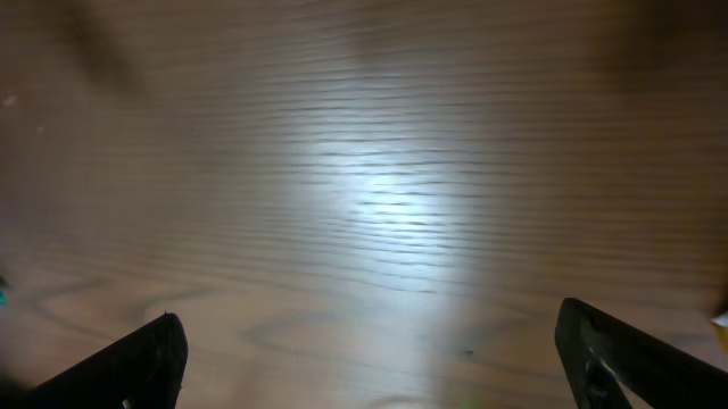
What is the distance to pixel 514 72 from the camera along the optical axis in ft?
0.44

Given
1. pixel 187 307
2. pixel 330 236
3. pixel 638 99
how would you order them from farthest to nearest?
pixel 187 307 > pixel 330 236 > pixel 638 99

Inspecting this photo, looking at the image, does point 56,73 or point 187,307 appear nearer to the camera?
point 56,73

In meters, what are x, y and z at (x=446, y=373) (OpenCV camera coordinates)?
(0.056, 0.110, 0.238)

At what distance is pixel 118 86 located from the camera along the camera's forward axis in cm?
17.2

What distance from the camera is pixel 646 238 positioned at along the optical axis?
0.526ft

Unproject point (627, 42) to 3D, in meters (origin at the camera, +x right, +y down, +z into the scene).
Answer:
(0.090, -0.054, 0.123)

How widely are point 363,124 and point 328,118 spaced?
1.6 centimetres

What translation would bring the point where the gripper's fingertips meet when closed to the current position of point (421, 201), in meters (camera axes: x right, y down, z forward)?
(0.029, -0.035, 0.078)

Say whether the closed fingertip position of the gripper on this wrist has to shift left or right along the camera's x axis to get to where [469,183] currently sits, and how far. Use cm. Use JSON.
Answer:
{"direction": "right", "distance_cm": 4.8}

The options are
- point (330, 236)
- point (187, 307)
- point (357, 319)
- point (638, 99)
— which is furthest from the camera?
point (187, 307)

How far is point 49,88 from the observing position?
18.0 centimetres

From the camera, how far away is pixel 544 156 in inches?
5.89

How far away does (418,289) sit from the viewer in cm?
20.3

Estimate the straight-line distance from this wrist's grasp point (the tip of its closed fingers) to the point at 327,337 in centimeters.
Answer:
15.9

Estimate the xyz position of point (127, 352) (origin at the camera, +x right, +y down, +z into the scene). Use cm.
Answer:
(-4.6, 2.9, 7.2)

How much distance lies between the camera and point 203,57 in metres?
0.16

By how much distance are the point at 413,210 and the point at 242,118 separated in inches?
3.54

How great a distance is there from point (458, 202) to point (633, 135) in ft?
0.23

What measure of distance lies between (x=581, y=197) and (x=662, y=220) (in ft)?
0.12

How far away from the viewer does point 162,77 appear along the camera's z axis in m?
0.17

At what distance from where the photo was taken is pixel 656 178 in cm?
14.6

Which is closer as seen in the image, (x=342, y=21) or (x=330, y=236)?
(x=342, y=21)

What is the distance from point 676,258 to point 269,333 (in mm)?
232

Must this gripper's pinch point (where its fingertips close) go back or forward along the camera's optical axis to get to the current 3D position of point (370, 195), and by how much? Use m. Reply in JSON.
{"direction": "forward", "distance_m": 0.082}

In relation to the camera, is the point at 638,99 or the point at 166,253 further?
the point at 166,253

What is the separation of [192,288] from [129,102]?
0.12 meters
